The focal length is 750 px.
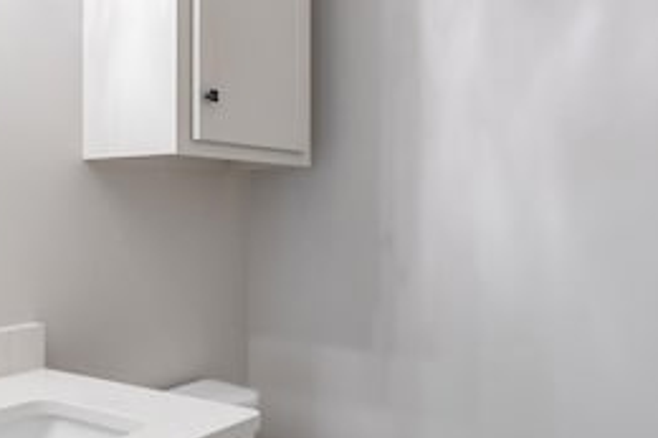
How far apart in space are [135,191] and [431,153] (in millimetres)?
758

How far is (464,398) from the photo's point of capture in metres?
1.96

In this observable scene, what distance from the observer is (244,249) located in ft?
7.31

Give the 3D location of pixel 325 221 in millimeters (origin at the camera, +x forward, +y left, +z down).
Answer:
(2131, 23, 5)

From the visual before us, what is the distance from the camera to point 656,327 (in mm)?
1764

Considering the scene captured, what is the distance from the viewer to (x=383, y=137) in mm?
2039

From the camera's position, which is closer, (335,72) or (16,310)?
(16,310)

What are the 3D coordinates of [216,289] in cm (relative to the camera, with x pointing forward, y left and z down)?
(210, 33, 20)

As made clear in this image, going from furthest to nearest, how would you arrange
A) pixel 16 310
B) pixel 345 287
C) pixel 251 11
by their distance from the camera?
pixel 345 287 > pixel 251 11 > pixel 16 310

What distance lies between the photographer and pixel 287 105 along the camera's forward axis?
1.89 meters

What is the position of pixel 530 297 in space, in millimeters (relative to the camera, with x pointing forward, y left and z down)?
(1880, -458, 182)

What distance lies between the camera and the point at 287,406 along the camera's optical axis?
2.20 metres

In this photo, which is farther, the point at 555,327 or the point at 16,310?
the point at 555,327

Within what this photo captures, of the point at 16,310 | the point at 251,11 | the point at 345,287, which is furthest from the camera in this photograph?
the point at 345,287

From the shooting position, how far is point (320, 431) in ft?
7.06

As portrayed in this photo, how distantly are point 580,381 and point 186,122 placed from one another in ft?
3.52

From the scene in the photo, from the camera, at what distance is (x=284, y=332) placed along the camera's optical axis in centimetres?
219

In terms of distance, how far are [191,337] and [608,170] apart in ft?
3.58

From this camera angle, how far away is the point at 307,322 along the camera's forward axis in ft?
7.09

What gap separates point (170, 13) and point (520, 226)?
3.16ft

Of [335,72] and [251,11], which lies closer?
[251,11]

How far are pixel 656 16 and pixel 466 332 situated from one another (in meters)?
0.83

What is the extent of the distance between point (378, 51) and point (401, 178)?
0.35 meters
